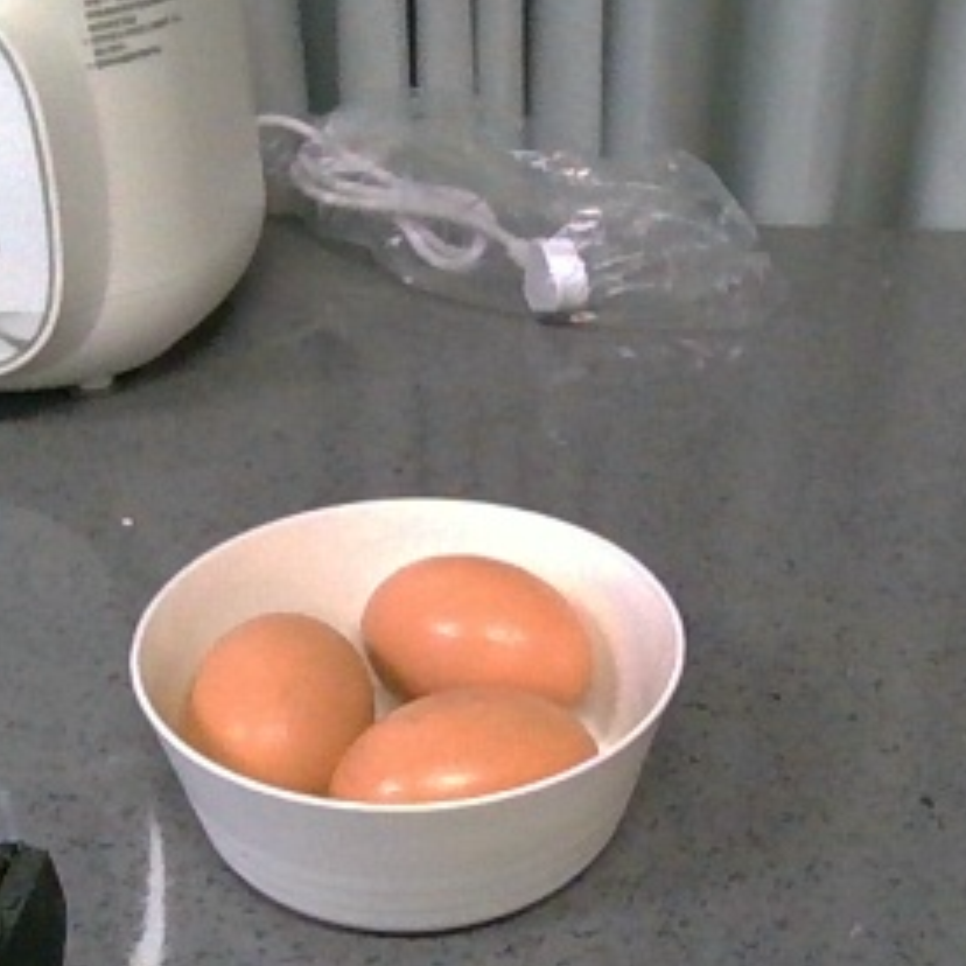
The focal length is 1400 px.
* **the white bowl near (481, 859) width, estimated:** 110 mm
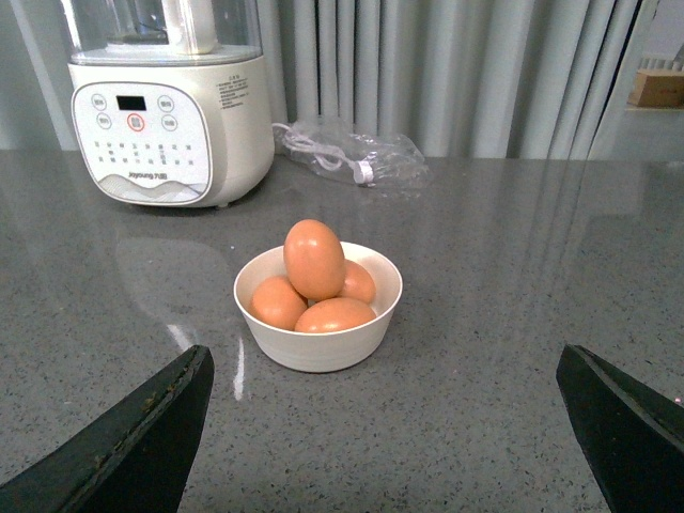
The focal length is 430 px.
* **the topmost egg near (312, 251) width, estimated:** 42 mm
